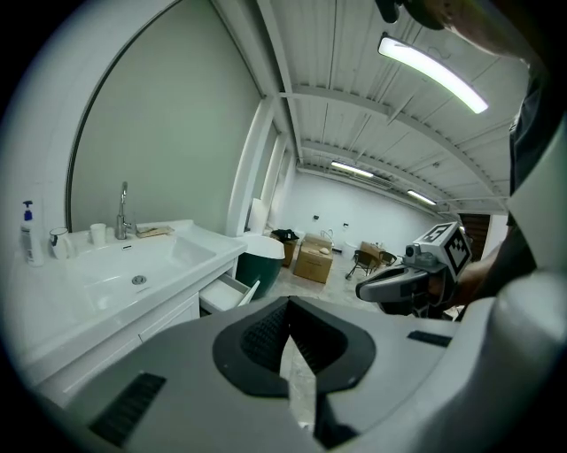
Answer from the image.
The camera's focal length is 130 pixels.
Can you tell how far the point at (260, 151) is from the camera?
A: 771 cm B: 281 cm C: 465 cm D: 170 cm
D: 170 cm
The point at (321, 280) or the point at (281, 199): which one is nearer the camera?
A: the point at (281, 199) B: the point at (321, 280)
B: the point at (321, 280)
How far away from the viewer does the point at (368, 245) sit?
A: 392 cm B: 852 cm
A: 392 cm
Work out how far the point at (360, 196) is from the camera's viewpoint.
A: 53 cm B: 206 cm C: 406 cm D: 104 cm
C: 406 cm
How distant is the point at (291, 189) from the point at (360, 196)?
A: 230 cm B: 145 cm
A: 230 cm
